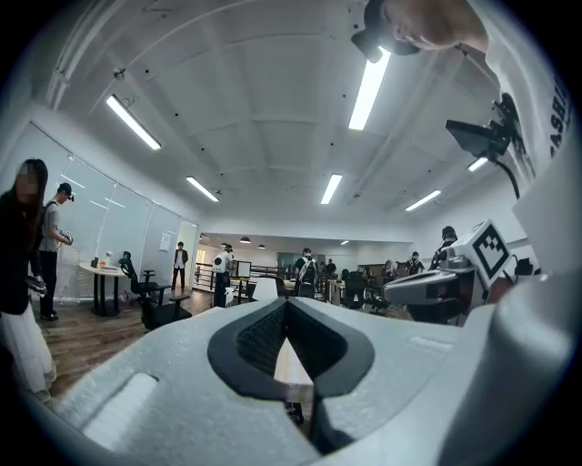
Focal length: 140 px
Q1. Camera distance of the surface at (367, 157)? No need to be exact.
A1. 2.8 meters

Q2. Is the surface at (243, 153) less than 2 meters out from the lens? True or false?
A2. False

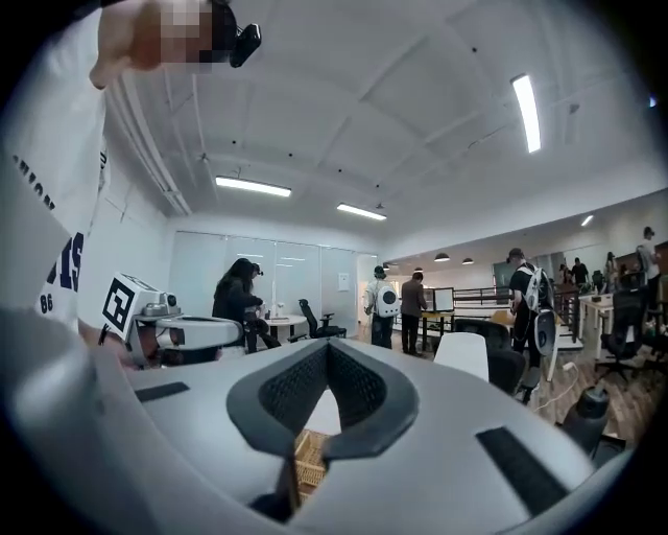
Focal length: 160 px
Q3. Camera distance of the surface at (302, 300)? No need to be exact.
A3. 3.3 meters

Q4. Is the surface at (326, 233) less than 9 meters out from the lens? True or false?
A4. True

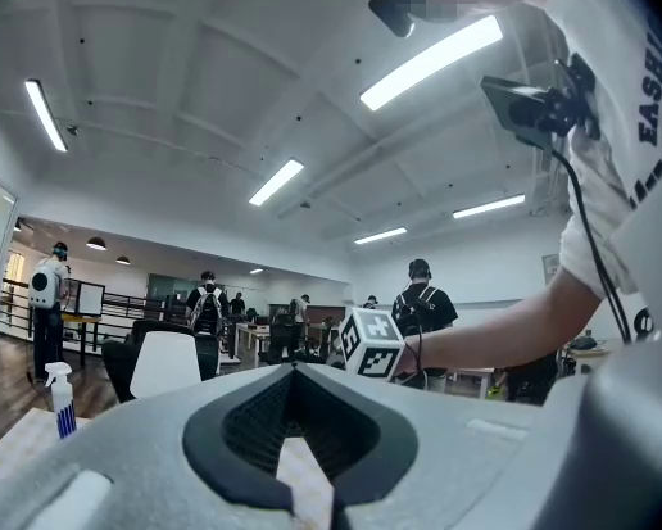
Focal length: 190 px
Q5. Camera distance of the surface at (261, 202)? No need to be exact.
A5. 2.8 meters

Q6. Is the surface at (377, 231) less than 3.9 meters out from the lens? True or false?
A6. False

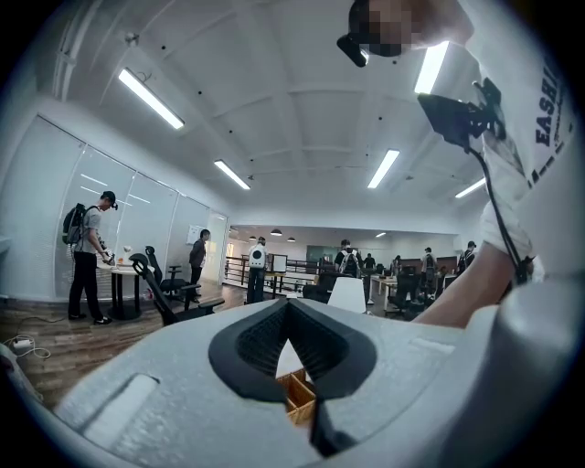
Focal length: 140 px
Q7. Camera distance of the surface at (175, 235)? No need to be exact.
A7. 2.7 meters

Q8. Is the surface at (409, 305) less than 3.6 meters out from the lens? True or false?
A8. True

